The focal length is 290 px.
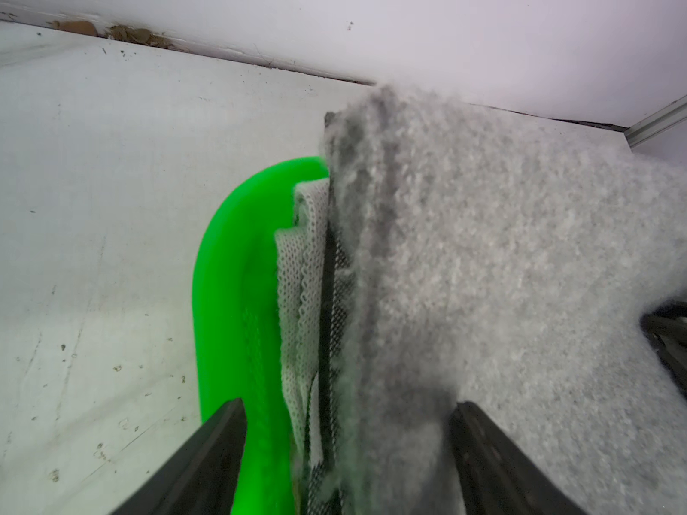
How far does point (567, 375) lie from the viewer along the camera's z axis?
13.2 cm

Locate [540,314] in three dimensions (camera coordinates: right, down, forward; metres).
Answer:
(0.081, 0.022, 0.115)

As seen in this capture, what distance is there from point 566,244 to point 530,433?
7.8 centimetres

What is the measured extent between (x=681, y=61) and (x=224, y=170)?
23.42 inches

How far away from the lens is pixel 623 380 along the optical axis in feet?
0.482

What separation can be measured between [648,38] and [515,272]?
0.443 metres

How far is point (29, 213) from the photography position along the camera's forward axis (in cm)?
18.5

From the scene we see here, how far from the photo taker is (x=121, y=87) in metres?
0.224

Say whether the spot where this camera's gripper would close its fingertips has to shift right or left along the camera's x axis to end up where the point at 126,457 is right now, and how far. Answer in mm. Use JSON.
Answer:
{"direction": "left", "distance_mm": 127}

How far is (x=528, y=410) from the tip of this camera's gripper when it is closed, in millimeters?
82

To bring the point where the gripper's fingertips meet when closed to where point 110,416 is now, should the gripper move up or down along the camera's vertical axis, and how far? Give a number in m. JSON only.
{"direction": "down", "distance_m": 0.036}

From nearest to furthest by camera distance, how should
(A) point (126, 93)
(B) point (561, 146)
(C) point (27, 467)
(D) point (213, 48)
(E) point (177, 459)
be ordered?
1. (E) point (177, 459)
2. (B) point (561, 146)
3. (C) point (27, 467)
4. (A) point (126, 93)
5. (D) point (213, 48)

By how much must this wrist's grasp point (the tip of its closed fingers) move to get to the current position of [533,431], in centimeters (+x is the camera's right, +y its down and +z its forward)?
(7.9, 2.2, 2.7)

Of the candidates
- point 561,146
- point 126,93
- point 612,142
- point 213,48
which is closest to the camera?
point 561,146

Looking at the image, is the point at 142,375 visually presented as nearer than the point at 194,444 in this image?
No

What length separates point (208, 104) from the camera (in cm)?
24.5

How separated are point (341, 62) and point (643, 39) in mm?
358

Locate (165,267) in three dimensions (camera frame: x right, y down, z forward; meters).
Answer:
(-0.120, 0.006, 0.201)

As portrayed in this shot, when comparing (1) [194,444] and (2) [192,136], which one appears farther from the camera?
(2) [192,136]

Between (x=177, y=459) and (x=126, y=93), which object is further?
(x=126, y=93)

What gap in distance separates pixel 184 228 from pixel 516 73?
387 millimetres

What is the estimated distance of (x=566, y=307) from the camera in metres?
0.122

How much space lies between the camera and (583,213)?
0.112 meters

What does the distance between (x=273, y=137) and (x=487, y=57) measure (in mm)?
247

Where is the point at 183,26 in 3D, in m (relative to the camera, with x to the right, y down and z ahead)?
(-0.132, -0.179, 0.241)

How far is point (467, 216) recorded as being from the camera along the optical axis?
0.088 m

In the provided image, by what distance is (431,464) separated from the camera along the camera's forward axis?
0.091 m
